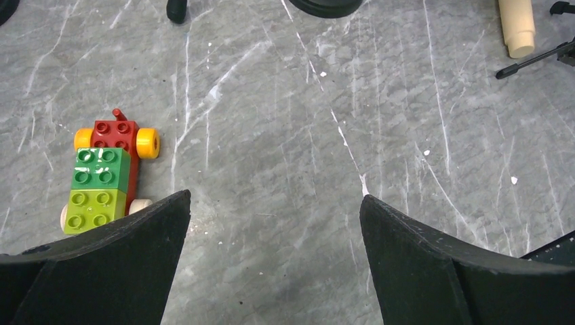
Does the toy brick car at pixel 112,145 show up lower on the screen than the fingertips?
no
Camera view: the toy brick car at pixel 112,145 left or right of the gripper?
left
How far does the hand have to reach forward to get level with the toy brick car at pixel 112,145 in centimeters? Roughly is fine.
8cm
